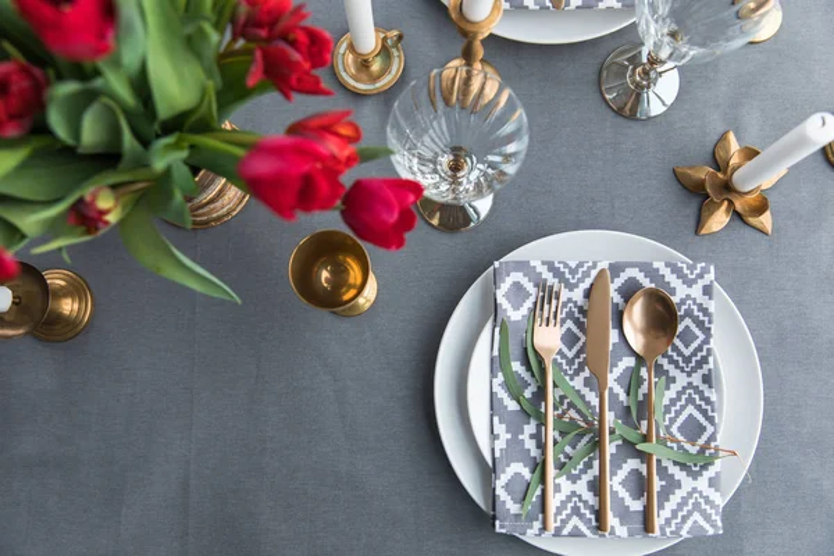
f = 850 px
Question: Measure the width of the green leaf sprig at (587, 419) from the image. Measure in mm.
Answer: roughly 157 millimetres

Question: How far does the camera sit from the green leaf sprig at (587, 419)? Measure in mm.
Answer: roughly 705 millimetres

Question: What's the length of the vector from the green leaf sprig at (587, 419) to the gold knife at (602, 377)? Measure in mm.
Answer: roughly 37 millimetres

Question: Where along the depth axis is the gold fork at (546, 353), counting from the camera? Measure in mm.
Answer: roughly 705 millimetres

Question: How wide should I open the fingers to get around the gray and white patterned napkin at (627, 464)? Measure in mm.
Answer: roughly 181 millimetres

